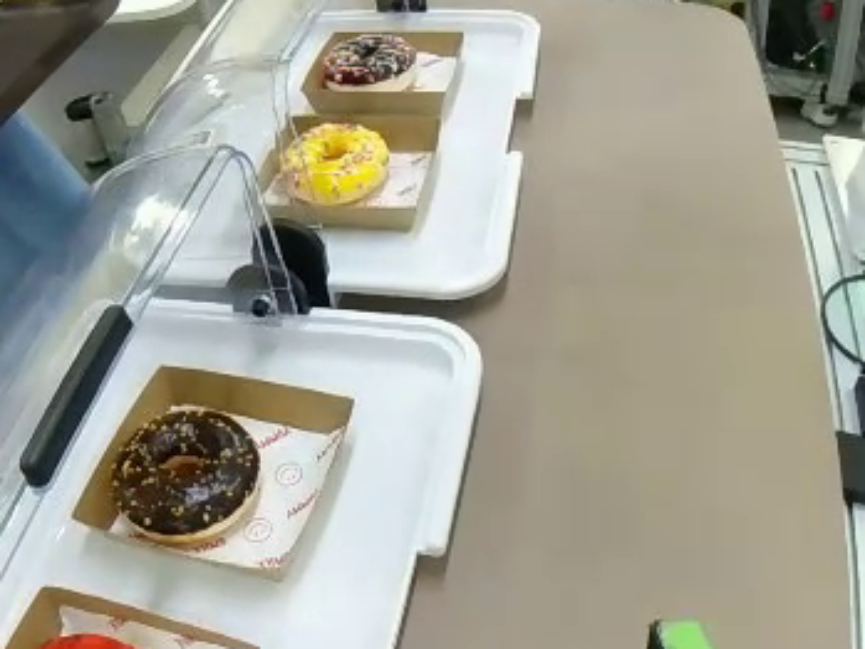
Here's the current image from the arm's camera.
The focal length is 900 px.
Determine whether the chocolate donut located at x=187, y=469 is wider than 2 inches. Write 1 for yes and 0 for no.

1

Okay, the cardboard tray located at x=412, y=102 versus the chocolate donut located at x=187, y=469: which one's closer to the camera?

chocolate donut

